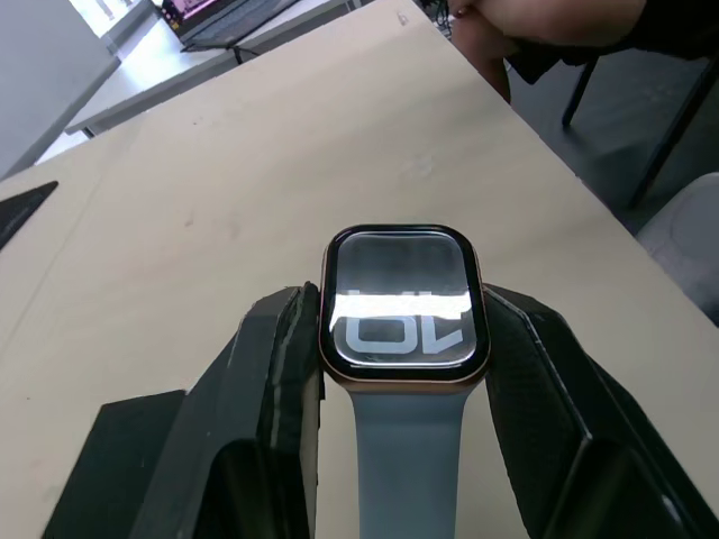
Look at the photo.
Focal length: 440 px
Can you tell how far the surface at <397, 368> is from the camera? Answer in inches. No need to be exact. approx. 3 inches
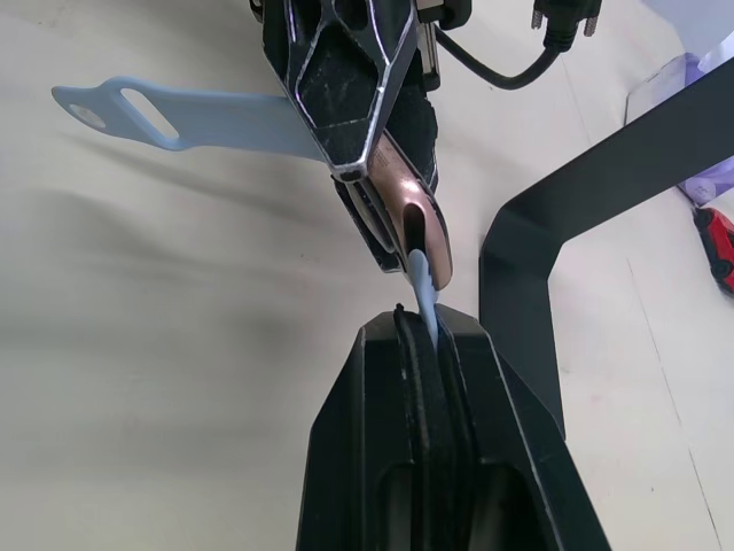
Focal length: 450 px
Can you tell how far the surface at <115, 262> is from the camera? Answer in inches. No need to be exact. approx. 6 inches
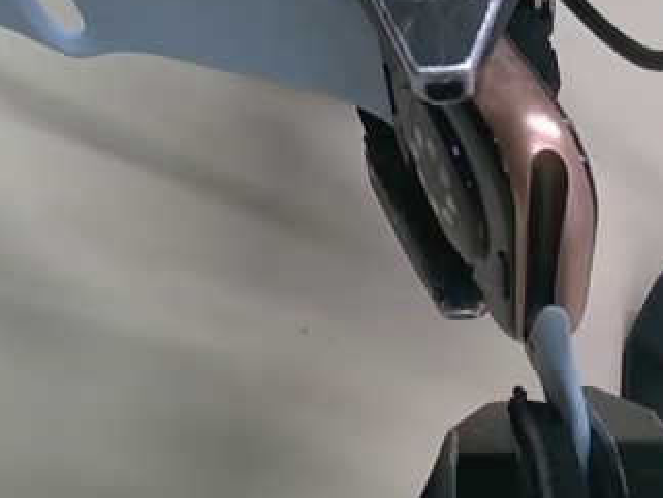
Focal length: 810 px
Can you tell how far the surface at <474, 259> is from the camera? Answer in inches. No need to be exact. approx. 4 inches
